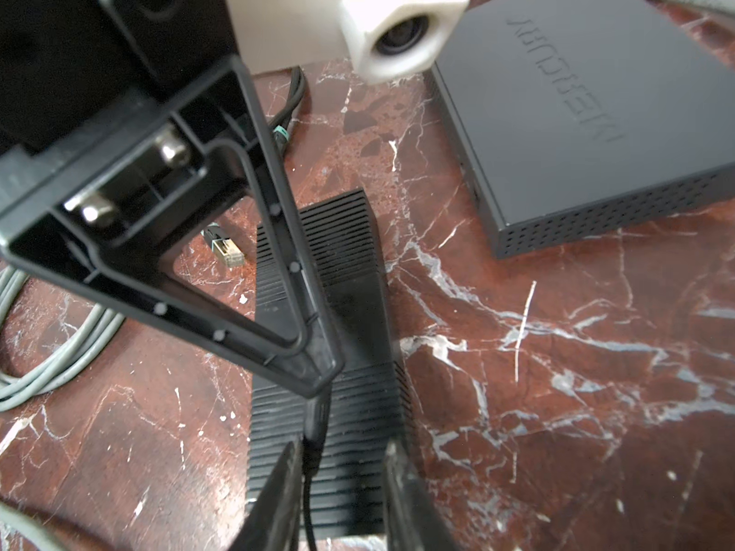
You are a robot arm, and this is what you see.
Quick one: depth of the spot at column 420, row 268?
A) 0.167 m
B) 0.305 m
A)
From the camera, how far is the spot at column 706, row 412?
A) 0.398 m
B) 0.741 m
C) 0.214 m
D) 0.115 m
D)
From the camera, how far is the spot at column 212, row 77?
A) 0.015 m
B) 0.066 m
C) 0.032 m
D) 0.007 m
B)
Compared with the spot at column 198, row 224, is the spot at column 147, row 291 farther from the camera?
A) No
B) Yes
A)
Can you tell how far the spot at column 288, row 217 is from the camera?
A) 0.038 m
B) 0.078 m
B)
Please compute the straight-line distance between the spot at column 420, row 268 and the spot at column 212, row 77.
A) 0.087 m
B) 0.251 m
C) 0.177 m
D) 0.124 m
D)
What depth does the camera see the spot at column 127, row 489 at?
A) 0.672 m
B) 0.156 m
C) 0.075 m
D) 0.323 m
B)
